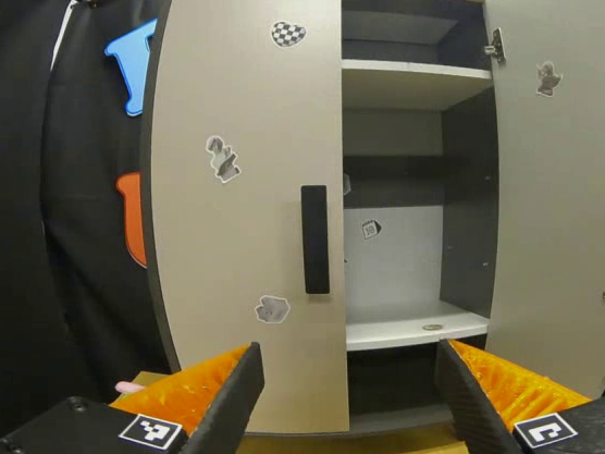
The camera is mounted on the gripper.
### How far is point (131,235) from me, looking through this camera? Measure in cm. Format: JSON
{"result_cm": 95.9}

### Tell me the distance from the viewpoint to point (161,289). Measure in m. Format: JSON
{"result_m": 0.469}

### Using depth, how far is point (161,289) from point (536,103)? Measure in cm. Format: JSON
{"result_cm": 59.6}

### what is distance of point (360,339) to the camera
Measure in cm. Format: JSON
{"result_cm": 52.7}

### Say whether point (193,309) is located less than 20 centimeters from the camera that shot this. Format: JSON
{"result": false}

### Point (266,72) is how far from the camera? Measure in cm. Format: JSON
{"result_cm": 42.8}

